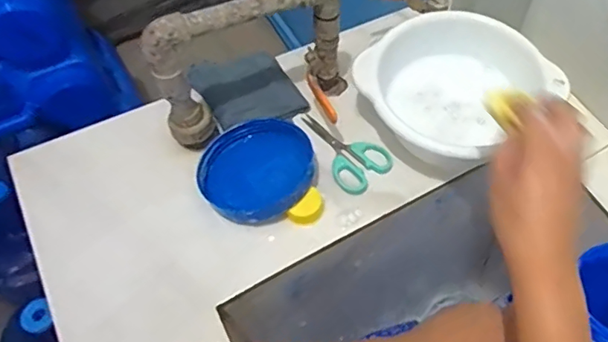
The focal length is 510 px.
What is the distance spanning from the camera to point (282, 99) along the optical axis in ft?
2.041

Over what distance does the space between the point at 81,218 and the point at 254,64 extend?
256 millimetres

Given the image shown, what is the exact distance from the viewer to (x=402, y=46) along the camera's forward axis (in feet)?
1.945

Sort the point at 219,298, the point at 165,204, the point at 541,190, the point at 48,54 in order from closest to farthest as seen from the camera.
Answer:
the point at 541,190 < the point at 219,298 < the point at 165,204 < the point at 48,54

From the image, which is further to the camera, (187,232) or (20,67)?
(20,67)

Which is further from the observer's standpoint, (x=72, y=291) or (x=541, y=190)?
(x=72, y=291)

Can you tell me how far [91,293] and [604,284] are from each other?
0.497 metres

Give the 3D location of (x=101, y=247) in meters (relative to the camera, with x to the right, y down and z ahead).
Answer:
(-0.199, 0.077, 0.570)

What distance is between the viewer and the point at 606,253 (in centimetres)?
44.6

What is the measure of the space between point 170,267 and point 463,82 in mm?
382

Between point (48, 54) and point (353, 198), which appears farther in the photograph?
point (48, 54)

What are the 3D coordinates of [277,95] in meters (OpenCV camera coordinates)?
(-0.027, -0.091, 0.624)

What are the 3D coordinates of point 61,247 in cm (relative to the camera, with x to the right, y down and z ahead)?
(-23.9, 7.6, 57.7)

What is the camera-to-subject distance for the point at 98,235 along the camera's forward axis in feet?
1.887

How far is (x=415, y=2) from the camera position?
2.029ft

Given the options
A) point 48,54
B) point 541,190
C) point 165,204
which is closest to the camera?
point 541,190

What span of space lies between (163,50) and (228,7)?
7.1 cm

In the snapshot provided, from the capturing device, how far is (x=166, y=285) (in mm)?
544

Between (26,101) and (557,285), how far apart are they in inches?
43.26

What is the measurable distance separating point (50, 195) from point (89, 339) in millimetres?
164

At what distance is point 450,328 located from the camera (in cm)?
38.6

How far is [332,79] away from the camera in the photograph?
2.050 ft

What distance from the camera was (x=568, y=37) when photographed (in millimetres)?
572
